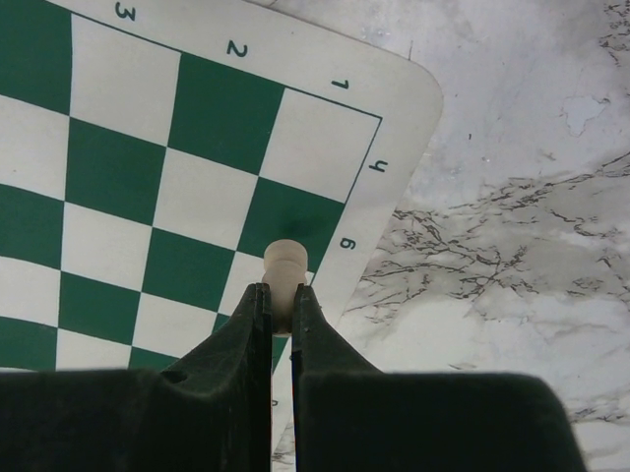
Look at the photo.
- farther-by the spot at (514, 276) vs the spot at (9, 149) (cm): 3.8
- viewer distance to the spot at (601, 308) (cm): 21.0
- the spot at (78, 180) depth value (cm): 16.9
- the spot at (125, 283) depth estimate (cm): 19.5
